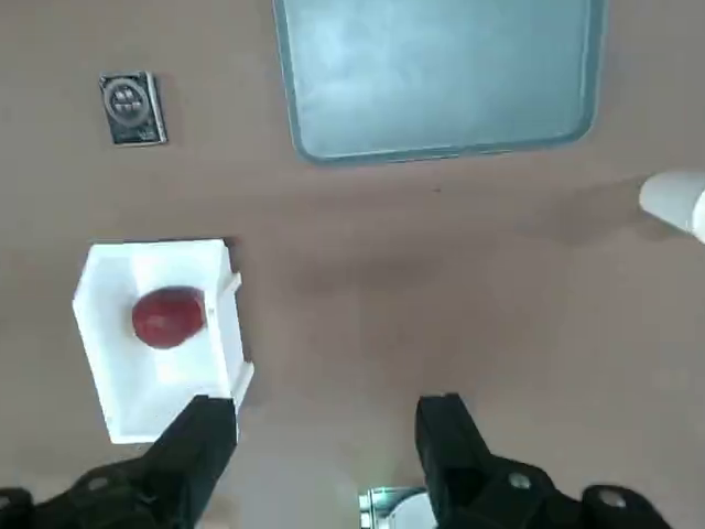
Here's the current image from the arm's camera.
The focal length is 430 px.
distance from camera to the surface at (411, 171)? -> 20.3 inches
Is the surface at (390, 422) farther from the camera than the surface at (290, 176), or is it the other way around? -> the surface at (390, 422)
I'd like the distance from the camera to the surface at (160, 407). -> 22.6 inches
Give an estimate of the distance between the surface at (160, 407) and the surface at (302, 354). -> 8.0 inches
